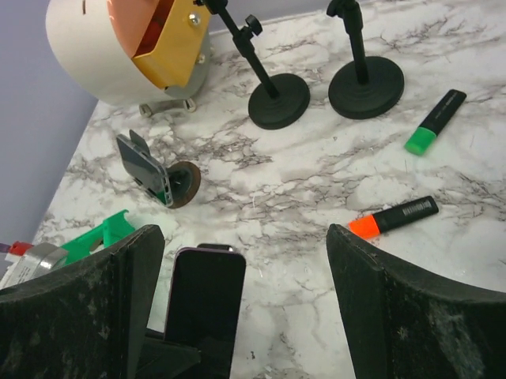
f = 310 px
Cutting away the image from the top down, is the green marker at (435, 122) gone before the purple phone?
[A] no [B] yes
B
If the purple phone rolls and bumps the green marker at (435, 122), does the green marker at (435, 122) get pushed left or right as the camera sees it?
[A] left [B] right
B
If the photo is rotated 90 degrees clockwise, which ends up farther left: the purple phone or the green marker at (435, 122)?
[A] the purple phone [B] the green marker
A
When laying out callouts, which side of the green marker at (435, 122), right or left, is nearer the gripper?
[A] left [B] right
A
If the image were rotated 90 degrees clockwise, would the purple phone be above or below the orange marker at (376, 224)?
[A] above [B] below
A
